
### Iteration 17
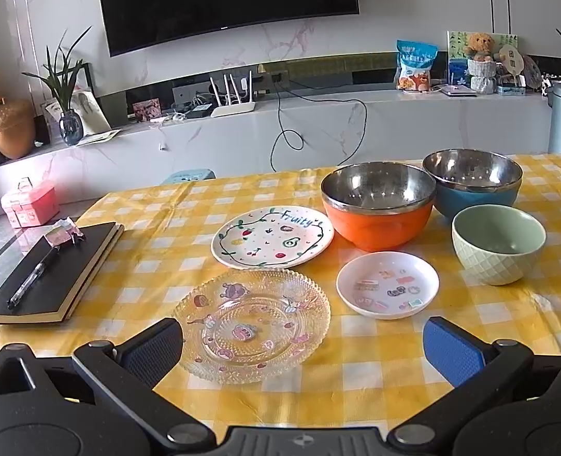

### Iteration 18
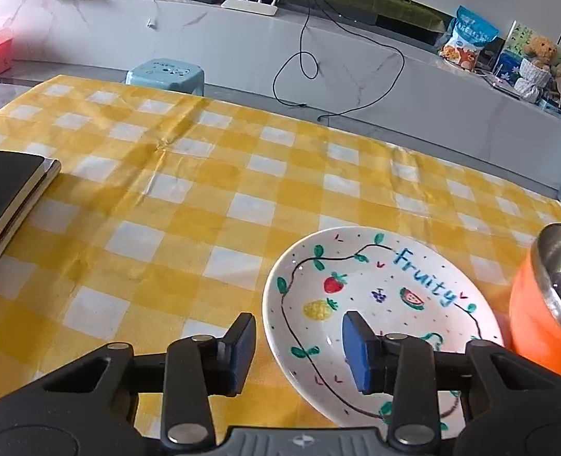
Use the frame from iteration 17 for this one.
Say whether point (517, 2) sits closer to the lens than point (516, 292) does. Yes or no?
No
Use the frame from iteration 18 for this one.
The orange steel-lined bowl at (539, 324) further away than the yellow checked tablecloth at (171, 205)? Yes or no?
No

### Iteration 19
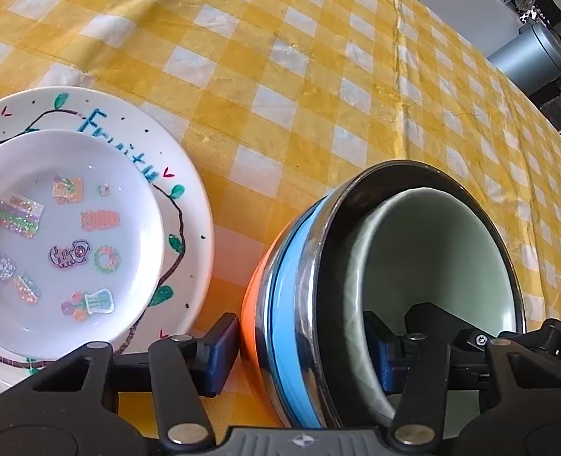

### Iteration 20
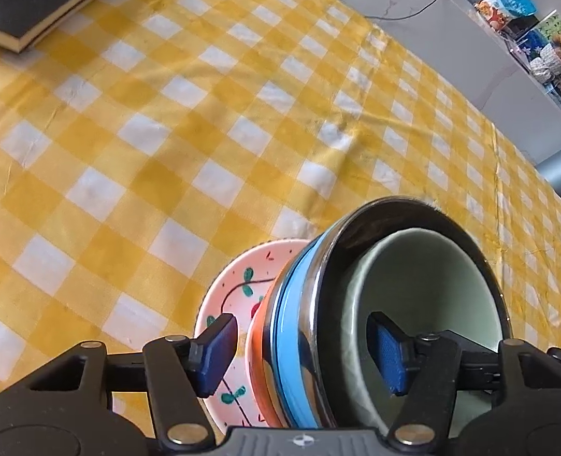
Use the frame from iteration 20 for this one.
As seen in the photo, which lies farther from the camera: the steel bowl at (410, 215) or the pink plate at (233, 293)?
The pink plate
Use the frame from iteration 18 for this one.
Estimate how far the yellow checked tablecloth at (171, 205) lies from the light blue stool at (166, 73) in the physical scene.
Roughly 37.9 inches
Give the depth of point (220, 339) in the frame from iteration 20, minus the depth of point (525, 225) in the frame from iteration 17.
-9.0 inches
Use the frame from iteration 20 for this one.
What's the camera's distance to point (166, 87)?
Roughly 11.1 inches
